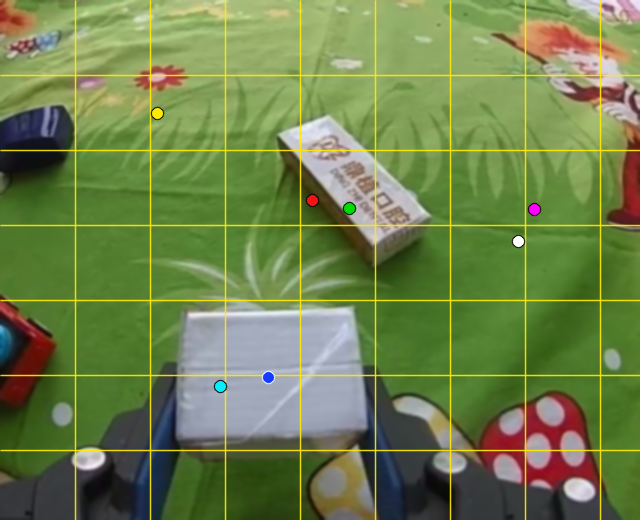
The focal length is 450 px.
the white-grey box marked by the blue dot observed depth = 102 mm.
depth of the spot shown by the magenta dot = 207 mm.
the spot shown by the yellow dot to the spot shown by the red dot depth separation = 44 mm.
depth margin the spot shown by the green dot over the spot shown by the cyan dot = 86 mm.
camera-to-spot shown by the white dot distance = 196 mm.
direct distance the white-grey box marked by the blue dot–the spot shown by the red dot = 120 mm.
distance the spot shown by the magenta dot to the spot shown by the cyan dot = 178 mm.
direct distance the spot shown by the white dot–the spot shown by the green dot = 82 mm.
